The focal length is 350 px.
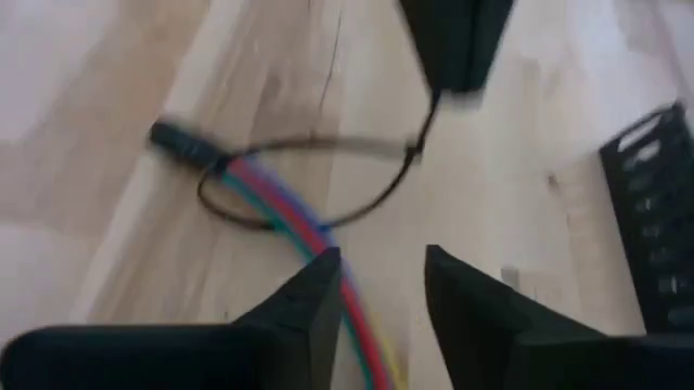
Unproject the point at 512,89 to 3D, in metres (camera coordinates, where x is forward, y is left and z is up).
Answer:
(0.231, -0.107, 0.072)

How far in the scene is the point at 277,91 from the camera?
191 millimetres

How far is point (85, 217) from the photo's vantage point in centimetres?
14.3

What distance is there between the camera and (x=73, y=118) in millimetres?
159

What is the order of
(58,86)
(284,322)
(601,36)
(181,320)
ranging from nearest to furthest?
(284,322) < (181,320) < (58,86) < (601,36)

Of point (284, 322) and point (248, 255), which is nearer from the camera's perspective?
point (284, 322)

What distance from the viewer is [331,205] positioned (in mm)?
169

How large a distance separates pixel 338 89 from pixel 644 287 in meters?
0.193

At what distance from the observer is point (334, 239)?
0.162 m

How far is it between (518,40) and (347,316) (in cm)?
23.3

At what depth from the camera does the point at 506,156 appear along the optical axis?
20.5cm

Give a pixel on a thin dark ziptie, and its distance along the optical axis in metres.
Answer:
(315, 178), 0.173 metres

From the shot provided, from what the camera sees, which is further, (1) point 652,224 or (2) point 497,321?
(1) point 652,224

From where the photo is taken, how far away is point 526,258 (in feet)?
0.585

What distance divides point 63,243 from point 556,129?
0.876 feet

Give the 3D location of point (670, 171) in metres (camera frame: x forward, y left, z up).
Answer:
(0.179, -0.165, 0.013)

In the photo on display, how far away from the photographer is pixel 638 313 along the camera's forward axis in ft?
0.584

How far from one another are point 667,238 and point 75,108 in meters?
0.294
